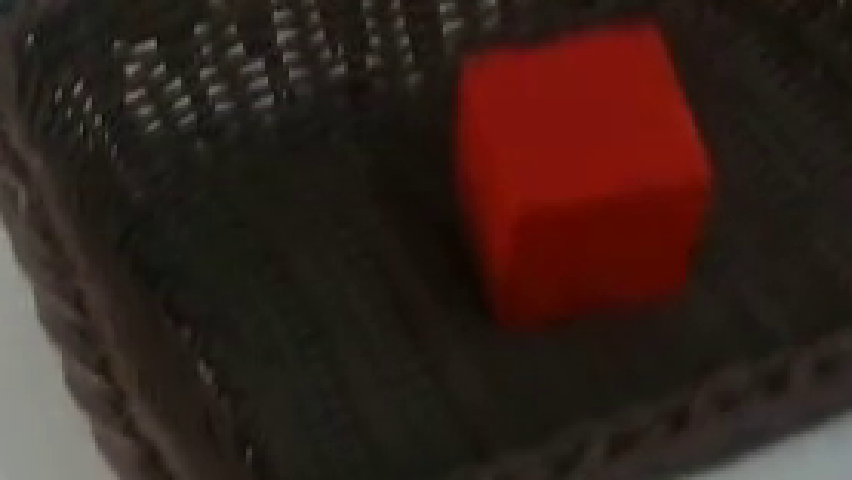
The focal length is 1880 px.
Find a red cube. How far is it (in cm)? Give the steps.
Pixel: (582, 158)
Opposite edges: (553, 40), (615, 306)
Apparent size = √((615 - 553)² + (306 - 40)²) = 273 px
Actual size ≈ 6.8 cm
Distance from the camera = focal length × actual size / apparent size = 1880 × 6.8 / 273 = 46.8 cm
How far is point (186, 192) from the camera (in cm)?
51.2
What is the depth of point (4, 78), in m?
0.465
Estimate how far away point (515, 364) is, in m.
0.479
